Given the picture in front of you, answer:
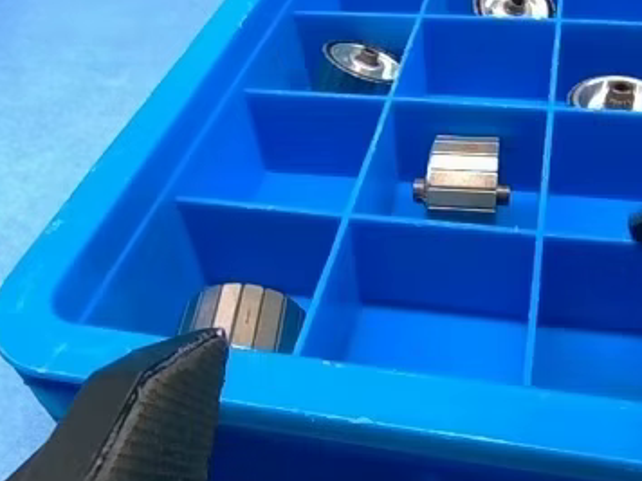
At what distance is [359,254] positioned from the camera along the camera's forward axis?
19.8cm

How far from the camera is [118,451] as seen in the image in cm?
7.0

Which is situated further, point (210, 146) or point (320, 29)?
point (320, 29)

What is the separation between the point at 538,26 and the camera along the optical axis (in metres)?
0.250

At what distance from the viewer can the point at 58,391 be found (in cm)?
14.7

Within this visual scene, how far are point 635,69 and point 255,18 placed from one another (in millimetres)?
137

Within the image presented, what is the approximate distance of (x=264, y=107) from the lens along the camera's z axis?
24.2 cm

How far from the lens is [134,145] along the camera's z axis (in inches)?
7.68

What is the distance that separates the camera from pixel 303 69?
285 mm

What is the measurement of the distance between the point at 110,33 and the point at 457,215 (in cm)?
24.4

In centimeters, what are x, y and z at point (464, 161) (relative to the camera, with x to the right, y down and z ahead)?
(4.3, -2.4, 20.9)

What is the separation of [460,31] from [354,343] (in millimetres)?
130

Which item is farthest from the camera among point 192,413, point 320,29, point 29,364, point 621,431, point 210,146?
point 320,29

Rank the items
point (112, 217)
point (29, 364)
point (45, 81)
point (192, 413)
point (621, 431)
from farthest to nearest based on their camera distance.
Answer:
point (45, 81)
point (112, 217)
point (29, 364)
point (621, 431)
point (192, 413)

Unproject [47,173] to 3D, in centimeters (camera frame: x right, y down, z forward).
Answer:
(-10.8, -2.7, 29.6)

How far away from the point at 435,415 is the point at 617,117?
5.16 inches

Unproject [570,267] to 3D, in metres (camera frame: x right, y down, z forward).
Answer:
(0.065, 0.007, 0.181)

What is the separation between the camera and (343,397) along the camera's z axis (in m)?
0.126

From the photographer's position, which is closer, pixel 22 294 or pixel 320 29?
pixel 22 294

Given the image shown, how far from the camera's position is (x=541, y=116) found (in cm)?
21.6

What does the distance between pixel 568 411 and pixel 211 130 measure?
0.143 meters

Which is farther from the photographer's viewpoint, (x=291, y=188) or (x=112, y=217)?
(x=291, y=188)

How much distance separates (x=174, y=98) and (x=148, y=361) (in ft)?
0.454
